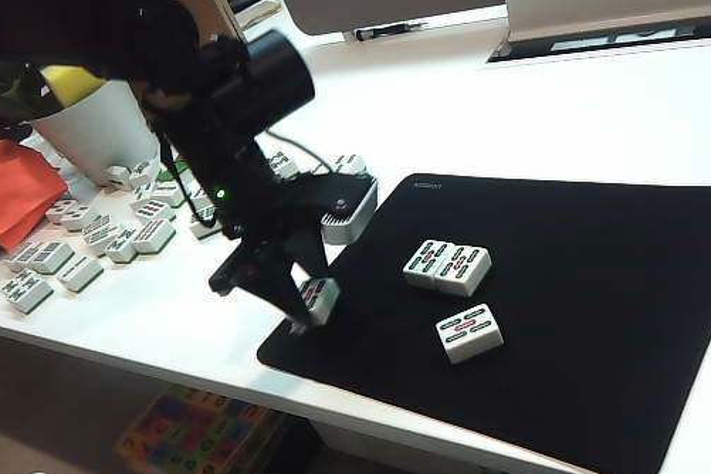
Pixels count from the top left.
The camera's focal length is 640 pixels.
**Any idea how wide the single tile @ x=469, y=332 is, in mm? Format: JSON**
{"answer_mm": 43}

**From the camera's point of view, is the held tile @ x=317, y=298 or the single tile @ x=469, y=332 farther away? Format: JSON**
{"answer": "held tile"}

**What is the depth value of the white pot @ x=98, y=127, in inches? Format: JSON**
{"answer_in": 38.6}

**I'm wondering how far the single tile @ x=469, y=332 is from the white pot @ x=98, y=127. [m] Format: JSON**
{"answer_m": 0.766}

